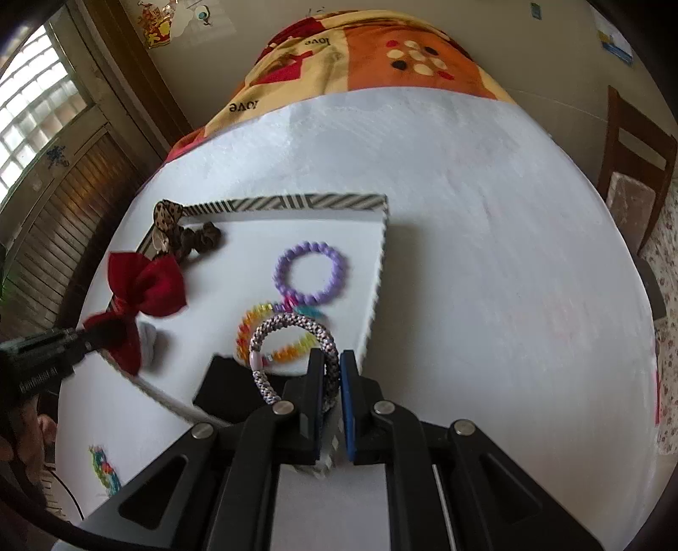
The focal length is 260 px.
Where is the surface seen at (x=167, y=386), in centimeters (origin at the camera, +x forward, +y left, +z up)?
(21.8, 16.5, -10.0)

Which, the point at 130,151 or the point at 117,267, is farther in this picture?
the point at 130,151

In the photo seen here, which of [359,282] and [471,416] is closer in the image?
[471,416]

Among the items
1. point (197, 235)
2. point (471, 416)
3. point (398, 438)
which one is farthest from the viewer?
point (197, 235)

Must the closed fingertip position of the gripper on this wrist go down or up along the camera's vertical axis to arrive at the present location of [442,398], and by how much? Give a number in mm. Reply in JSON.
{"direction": "down", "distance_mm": 42}

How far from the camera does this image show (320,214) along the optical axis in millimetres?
264

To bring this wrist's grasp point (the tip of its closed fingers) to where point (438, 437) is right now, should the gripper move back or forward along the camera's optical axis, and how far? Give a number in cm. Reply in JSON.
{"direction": "back", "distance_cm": 6.3}

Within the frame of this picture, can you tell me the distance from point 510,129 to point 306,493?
18.23 inches

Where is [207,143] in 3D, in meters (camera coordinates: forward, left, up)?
(0.359, 0.207, 0.249)

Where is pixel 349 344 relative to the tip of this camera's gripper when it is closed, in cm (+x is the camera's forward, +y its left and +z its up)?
(7.0, -1.6, -0.6)

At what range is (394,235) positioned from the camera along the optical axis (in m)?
0.242

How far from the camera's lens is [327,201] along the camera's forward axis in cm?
24.6

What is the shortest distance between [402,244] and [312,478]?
214 millimetres

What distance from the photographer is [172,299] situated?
7.00 inches

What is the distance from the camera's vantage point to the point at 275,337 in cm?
21.7

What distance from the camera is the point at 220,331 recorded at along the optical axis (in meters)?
0.234

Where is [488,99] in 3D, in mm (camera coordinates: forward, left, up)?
(252, -240, 284)

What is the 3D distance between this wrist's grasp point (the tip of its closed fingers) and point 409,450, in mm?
75

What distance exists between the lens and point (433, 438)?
66 millimetres

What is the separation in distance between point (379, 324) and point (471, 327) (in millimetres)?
76

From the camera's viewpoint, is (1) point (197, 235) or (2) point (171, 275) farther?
(1) point (197, 235)

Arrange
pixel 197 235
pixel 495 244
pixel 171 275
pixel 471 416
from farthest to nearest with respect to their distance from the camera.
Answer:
pixel 197 235 → pixel 495 244 → pixel 171 275 → pixel 471 416

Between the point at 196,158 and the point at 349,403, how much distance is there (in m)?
0.446

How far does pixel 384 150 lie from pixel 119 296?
316 millimetres

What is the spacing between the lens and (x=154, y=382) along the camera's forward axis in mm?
223

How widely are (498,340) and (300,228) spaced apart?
0.221 meters

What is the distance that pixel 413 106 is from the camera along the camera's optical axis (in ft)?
0.871
